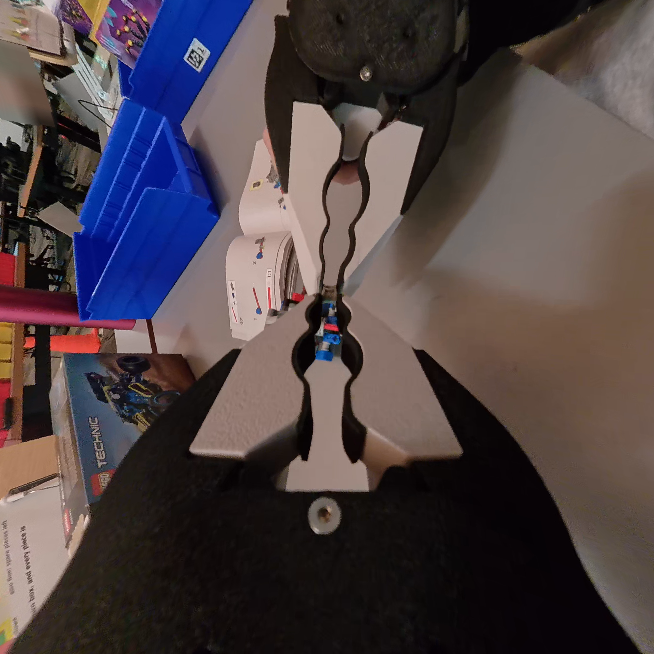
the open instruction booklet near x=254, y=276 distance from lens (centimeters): 31.6
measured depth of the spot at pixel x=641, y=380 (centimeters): 14.7
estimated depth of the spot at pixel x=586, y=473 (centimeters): 15.7
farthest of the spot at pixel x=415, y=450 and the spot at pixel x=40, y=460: spot at pixel x=40, y=460
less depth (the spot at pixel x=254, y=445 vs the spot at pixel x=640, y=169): spot at pixel x=254, y=445
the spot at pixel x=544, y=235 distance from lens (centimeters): 17.8
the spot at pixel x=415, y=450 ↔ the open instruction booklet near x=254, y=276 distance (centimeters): 28.6
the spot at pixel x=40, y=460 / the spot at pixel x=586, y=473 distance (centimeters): 51.7
